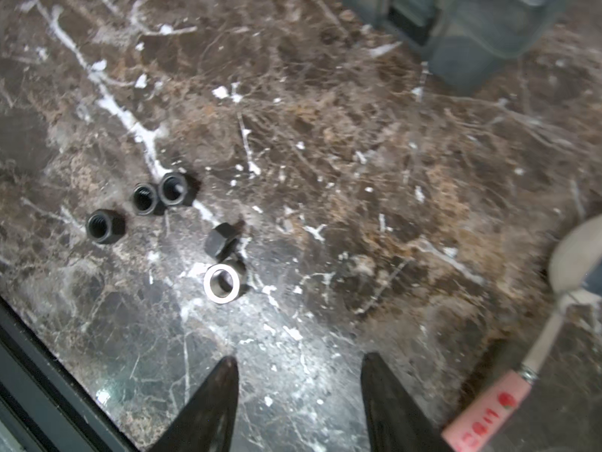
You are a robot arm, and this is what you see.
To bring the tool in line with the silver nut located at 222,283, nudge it left.
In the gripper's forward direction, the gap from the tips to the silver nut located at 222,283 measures 7.0 cm.
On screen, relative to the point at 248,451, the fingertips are higher.
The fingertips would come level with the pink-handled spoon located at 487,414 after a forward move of 1.2 cm.
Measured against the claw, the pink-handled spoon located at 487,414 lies right.
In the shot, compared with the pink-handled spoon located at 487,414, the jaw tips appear higher.
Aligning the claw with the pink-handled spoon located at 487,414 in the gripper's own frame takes 9.7 cm to the right and 5.3 cm down.
